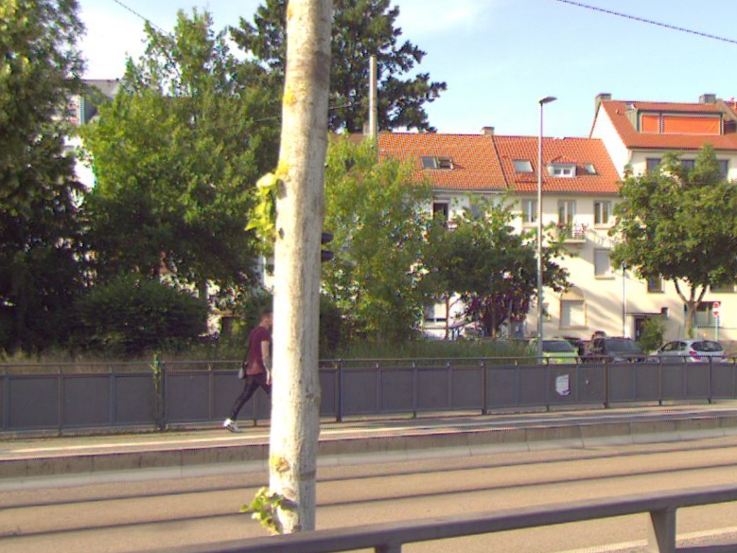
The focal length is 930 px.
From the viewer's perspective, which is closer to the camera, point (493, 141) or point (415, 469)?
point (415, 469)

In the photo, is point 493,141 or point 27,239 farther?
point 493,141

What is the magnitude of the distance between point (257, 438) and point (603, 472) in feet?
13.4

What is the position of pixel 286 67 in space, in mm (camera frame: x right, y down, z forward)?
(-182, -445, 2102)

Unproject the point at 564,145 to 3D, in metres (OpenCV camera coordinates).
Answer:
(12.89, -8.27, 61.39)

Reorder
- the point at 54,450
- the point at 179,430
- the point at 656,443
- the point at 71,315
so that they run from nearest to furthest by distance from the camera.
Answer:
the point at 54,450, the point at 179,430, the point at 656,443, the point at 71,315

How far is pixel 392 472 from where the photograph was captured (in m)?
10.5

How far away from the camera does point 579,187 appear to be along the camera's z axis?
58056 mm

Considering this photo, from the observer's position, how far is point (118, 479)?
33.0 feet

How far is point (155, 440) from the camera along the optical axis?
35.0ft

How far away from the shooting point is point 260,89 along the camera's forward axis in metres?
2.07

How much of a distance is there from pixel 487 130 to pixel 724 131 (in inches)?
594

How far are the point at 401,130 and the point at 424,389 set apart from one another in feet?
154

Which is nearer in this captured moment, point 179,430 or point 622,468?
point 622,468

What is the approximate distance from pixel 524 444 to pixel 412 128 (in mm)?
50437

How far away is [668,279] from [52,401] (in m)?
50.9

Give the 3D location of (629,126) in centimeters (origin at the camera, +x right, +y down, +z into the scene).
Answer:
(1661, -910, 5925)

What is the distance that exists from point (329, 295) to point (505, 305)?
25610 mm

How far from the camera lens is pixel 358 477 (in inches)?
396

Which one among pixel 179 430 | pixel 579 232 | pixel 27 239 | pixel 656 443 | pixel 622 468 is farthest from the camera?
pixel 579 232

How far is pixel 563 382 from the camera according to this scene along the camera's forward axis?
17.2m

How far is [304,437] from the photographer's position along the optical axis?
11.5 meters

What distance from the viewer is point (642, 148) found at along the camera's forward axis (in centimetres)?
5834
